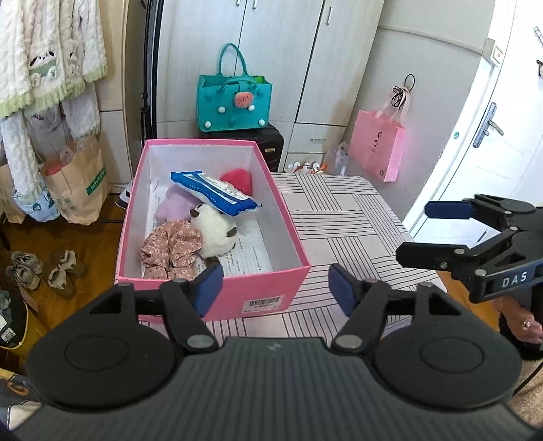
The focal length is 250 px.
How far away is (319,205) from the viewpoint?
1.762 ft

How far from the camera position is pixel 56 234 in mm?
985

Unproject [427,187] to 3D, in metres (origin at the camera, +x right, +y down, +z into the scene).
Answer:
(0.640, -0.093, 0.911)

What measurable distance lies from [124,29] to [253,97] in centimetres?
68.5

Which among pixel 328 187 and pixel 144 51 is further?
pixel 144 51

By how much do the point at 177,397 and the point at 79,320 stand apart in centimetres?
4.4

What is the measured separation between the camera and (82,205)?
86.5 centimetres

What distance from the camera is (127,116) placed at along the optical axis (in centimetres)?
105.0

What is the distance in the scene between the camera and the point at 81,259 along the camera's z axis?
946 millimetres

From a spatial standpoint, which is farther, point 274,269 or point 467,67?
point 467,67

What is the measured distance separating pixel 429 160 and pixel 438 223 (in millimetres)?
401

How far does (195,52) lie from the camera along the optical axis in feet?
2.838

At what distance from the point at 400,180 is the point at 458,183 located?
291 mm

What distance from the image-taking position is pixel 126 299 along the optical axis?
7.5 centimetres

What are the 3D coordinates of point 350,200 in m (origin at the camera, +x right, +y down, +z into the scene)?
(0.183, -0.021, 0.580)

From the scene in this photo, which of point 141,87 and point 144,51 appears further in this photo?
point 141,87

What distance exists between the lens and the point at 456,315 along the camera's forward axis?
62mm

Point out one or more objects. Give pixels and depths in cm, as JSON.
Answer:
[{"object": "pink bag", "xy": [377, 145], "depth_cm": 107.5}, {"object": "black suitcase", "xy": [271, 145], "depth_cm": 106.0}, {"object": "striped table", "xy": [346, 217], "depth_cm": 52.7}, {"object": "blue tissue pack", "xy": [214, 191], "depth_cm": 34.5}, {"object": "teal felt bag", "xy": [233, 101], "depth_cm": 90.8}, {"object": "white plush", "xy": [215, 234], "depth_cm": 34.5}]
